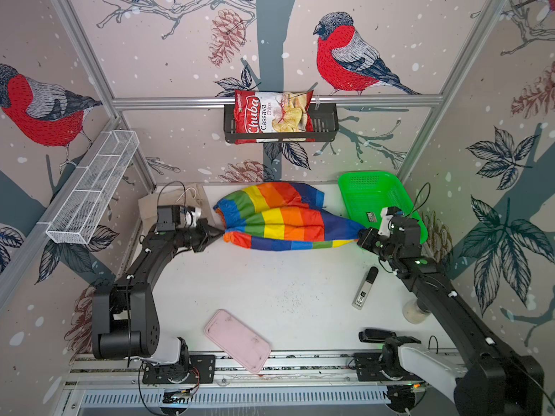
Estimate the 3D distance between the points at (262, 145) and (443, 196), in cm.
73.1
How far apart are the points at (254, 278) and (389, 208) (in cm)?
50.1
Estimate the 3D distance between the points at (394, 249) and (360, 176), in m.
0.56
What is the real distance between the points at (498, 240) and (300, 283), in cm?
59.8
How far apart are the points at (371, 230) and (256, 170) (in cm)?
66.4
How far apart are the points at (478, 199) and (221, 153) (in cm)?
96.3
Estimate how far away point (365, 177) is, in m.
1.17
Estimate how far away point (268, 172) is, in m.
1.26
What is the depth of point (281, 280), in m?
0.93
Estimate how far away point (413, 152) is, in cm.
113.3
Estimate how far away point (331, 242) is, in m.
0.85
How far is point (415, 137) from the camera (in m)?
1.10
